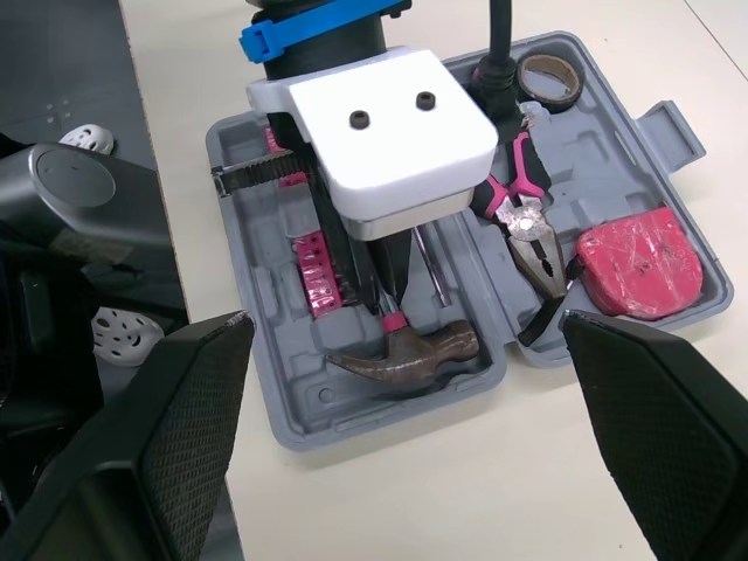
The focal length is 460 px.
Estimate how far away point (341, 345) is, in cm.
23.2
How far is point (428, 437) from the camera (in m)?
0.226
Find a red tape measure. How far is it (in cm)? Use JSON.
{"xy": [642, 258], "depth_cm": 23.8}
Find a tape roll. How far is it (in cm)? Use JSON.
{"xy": [551, 80], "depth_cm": 29.1}
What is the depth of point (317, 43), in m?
0.146
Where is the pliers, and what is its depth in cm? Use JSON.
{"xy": [521, 222], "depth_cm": 25.2}
